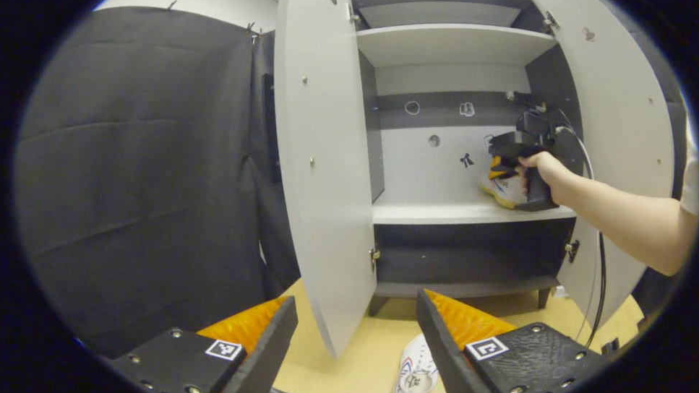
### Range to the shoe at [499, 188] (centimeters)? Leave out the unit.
44

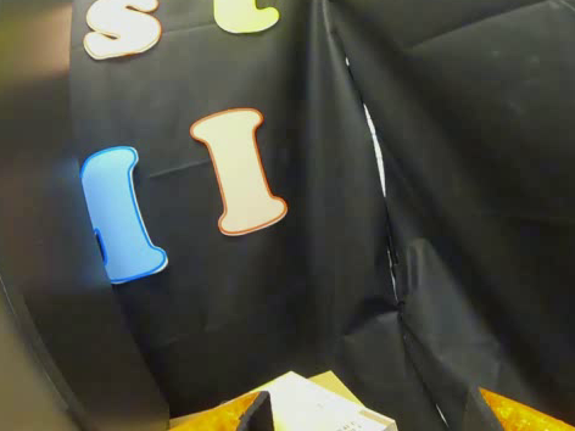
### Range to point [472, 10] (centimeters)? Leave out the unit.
49

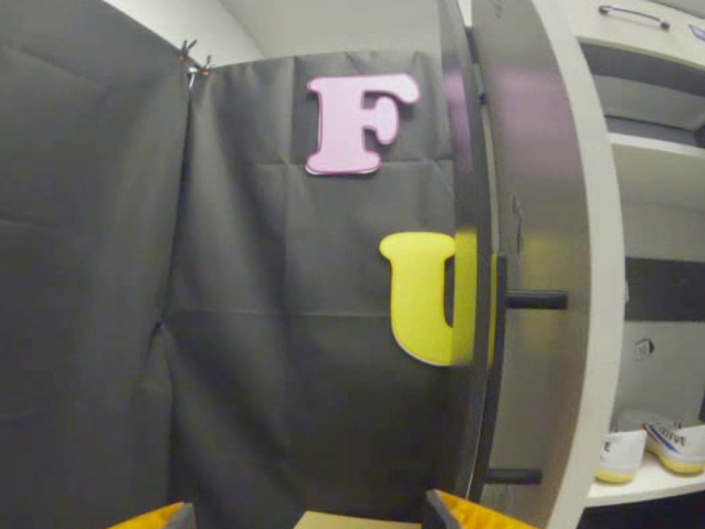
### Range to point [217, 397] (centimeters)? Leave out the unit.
98

